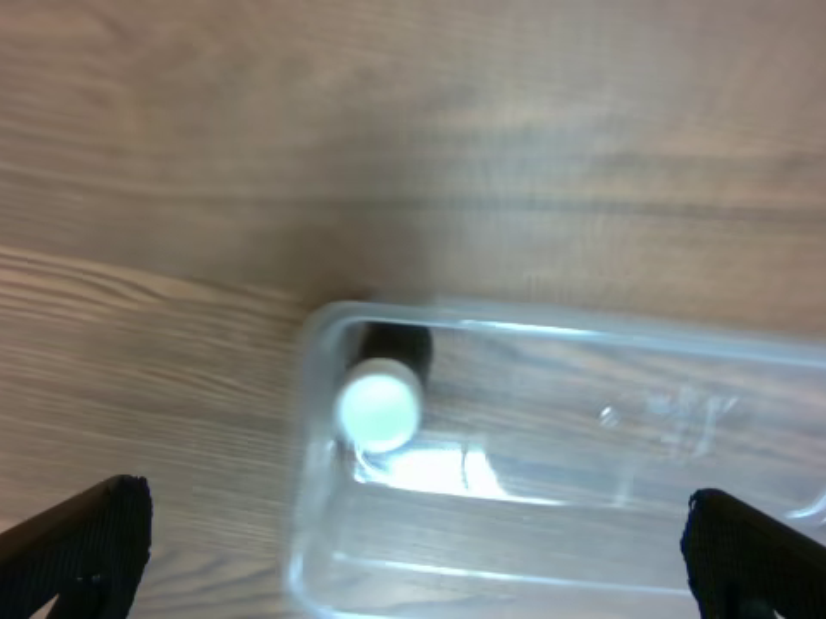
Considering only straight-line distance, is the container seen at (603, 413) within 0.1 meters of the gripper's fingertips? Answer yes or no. no
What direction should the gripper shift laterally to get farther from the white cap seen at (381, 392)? right
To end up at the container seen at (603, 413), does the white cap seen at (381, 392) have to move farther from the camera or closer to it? farther
